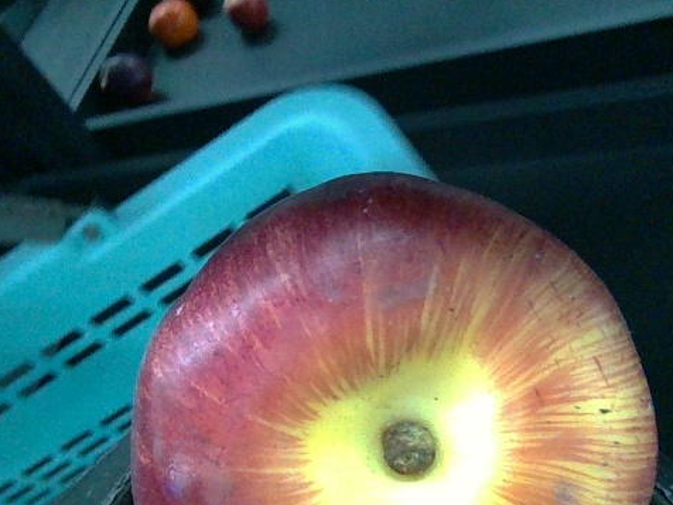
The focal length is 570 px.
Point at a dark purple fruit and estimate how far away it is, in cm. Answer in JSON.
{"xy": [123, 75], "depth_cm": 88.2}
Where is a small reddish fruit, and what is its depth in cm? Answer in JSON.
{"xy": [249, 4], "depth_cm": 90.2}
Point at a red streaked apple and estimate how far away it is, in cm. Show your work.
Location: (396, 425)
Endpoints: (136, 403), (651, 403)
Apparent span = 651 - 136 = 515 px
Actual span: about 6.1 cm
Distance = focal length * actual span / apparent span = 570 * 6.1 / 515 = 6.8 cm
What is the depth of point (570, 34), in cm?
60.1
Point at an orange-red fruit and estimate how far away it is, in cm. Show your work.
Location: (174, 20)
Endpoints: (160, 2), (187, 43)
Apparent span = sqrt((187 - 160)^2 + (43 - 2)^2) = 49 px
Actual span: about 8.0 cm
Distance = focal length * actual span / apparent span = 570 * 8.0 / 49 = 93.1 cm
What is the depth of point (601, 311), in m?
0.066
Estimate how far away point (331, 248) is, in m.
0.064
